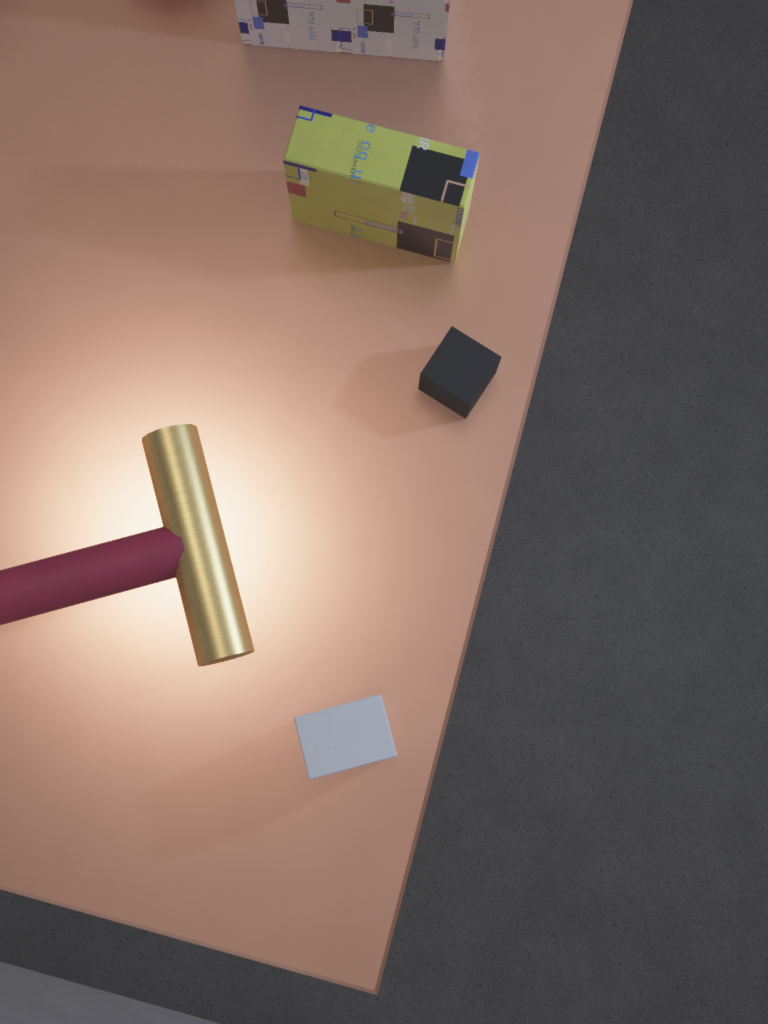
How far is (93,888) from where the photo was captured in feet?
1.888

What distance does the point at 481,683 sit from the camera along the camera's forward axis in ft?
4.836

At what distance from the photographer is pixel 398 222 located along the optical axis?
594 millimetres

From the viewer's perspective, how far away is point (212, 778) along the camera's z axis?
1.916ft

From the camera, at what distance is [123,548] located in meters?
0.577

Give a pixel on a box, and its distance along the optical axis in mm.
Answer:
(379,183), 559 mm

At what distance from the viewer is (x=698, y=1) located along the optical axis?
1.619m

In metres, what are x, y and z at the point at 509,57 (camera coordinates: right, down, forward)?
(0.064, -0.232, 0.644)

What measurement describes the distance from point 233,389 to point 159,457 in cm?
5.6

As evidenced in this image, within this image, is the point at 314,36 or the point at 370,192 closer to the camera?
the point at 370,192

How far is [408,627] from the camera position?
59.6 cm

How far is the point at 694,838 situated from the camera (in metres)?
1.447

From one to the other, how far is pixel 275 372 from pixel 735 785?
103.3 centimetres

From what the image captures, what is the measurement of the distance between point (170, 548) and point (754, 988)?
3.669 feet

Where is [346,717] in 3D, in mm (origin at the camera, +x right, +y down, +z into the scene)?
(-16, 90, 549)

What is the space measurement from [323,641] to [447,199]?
0.691 ft

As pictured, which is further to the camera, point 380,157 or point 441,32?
point 441,32

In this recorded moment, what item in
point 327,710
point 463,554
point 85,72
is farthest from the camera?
point 85,72

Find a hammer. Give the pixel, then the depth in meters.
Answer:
(152, 557), 0.575 meters
